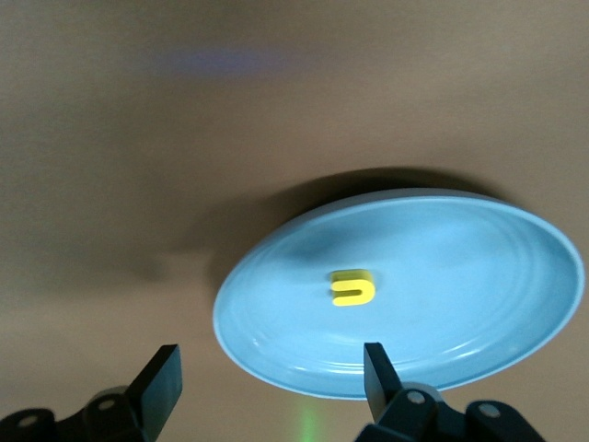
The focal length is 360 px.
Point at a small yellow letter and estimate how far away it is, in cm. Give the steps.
Location: (352, 285)
Opposite edges: (331, 289), (373, 286)
Size in the image = √((373 - 331)² + (289 - 286)²) = 42 px
Actual size ≈ 2.3 cm
Depth = focal length · actual size / size in the image = 360 · 2.3 / 42 = 19.7 cm
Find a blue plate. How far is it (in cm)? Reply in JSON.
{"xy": [477, 281], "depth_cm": 20.6}
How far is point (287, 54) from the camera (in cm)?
12.5
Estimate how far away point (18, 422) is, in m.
0.10
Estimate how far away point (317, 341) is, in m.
0.24
